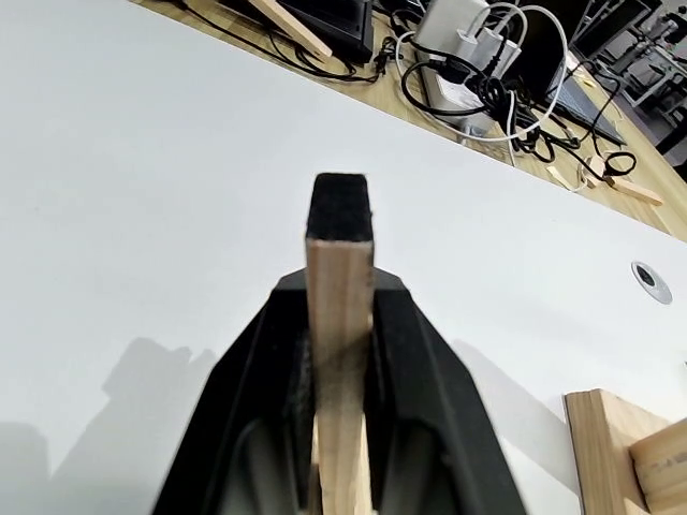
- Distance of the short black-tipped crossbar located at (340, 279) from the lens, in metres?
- 0.057m
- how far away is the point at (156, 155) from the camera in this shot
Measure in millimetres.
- 229mm
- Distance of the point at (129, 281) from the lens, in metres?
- 0.175m
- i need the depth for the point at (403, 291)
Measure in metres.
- 0.077m
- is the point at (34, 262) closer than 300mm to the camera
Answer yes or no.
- yes
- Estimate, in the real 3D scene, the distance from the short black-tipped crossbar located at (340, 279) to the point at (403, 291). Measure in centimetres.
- 2.4cm
